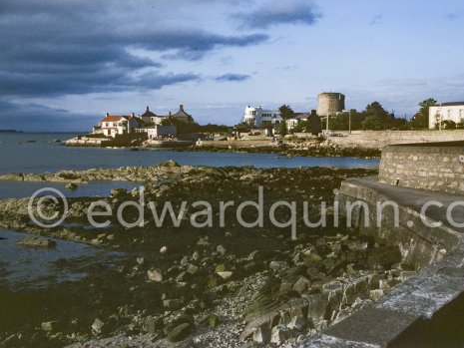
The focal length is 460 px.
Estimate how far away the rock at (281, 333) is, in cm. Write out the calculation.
Edges: (271, 335), (292, 335)
Physical size ≈ 32.0 cm
Size in the image = 292 - 271 = 21 px
Distance from the camera = focal length · physical size / size in the image = 460 · 32.0 / 21 = 701.0 cm
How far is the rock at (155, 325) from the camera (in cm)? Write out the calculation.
Edges: (144, 325), (163, 325)
Physical size ≈ 31.5 cm
Size in the image = 163 - 144 = 19 px
Distance from the camera = focal length · physical size / size in the image = 460 · 31.5 / 19 = 762.6 cm
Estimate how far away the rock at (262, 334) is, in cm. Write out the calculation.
Edges: (252, 334), (270, 334)
Physical size ≈ 27.6 cm
Size in the image = 270 - 252 = 18 px
Distance from the camera = focal length · physical size / size in the image = 460 · 27.6 / 18 = 705.3 cm
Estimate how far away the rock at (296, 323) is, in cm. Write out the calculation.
Edges: (300, 316), (292, 329)
Physical size ≈ 23.9 cm
Size in the image = √((300 - 292)² + (329 - 316)²) = 15 px
Distance from the camera = focal length · physical size / size in the image = 460 · 23.9 / 15 = 732.9 cm
